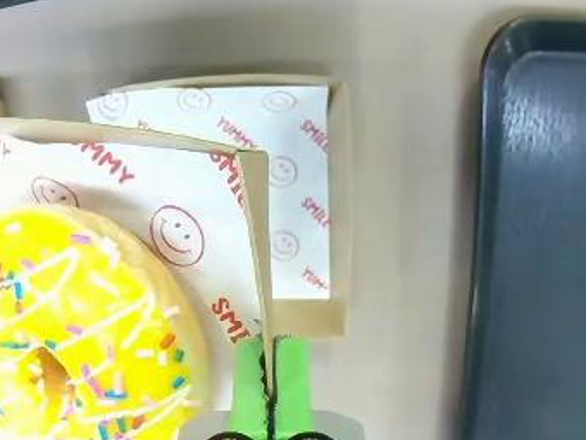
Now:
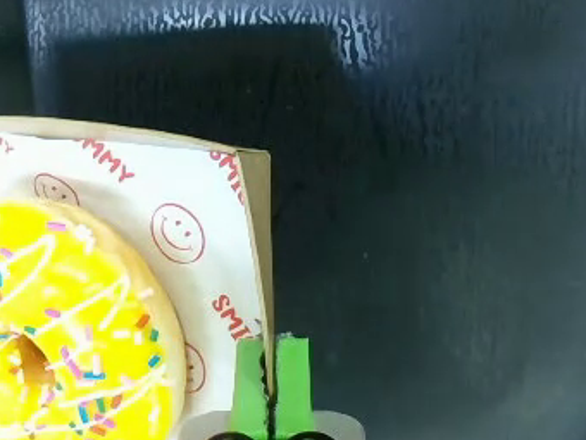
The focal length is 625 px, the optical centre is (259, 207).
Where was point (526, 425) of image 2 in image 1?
out of view
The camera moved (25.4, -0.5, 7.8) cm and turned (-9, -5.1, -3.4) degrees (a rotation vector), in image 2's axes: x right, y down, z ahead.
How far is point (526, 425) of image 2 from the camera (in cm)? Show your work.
Match in image 1: out of view, so can't triangulate
Depth ≈ 25.4 cm
